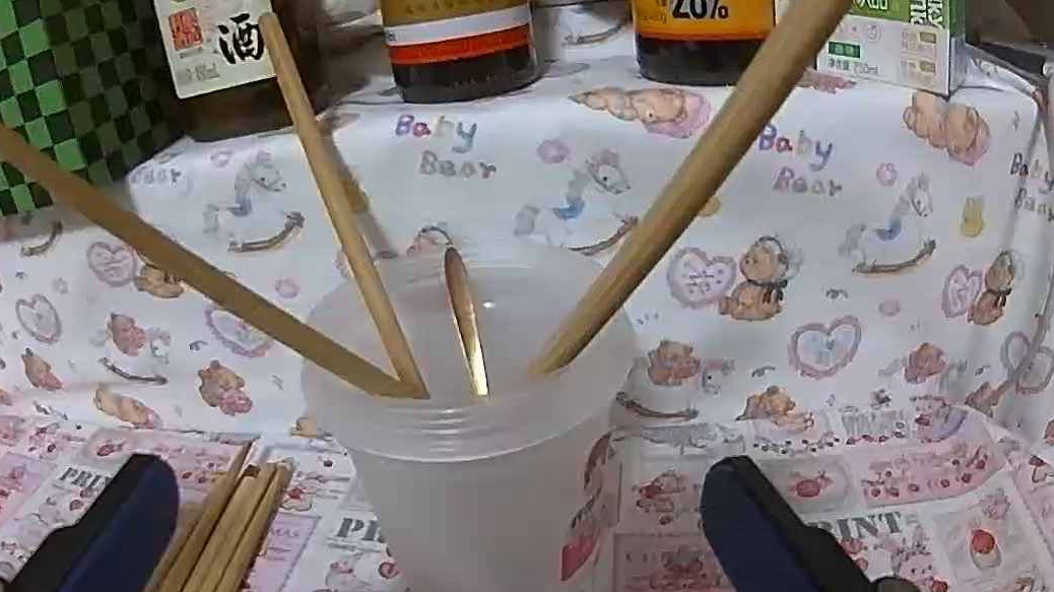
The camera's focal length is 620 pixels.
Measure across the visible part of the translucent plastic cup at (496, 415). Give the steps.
True span ≈ 12.5 cm
Edges: (407, 256), (583, 570)
Span in pixels = √((583 − 407)² + (570 − 256)²) = 360 px
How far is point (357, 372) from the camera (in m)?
0.157
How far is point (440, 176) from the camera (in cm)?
22.7
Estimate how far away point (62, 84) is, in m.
0.208
